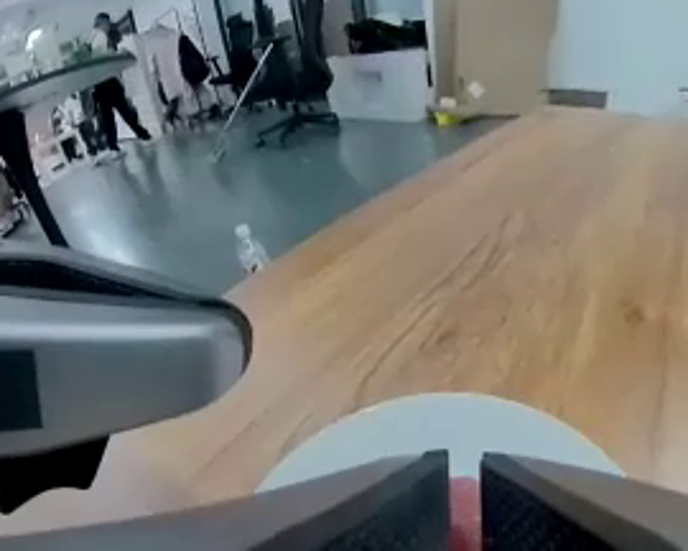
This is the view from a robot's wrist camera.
Tell me how far it is between the surface at (498, 21) and the surface at (215, 473). (Unit: cm) Roughly is fine.
298 cm
Tell me how far it is between the surface at (340, 190) and the surface at (518, 8). (Unit: cm) Roughly is fine.
178 cm
Tell me how far it is between the surface at (309, 39) and the surface at (673, 434). (Unit: cm) Roughly is fine.
315 cm
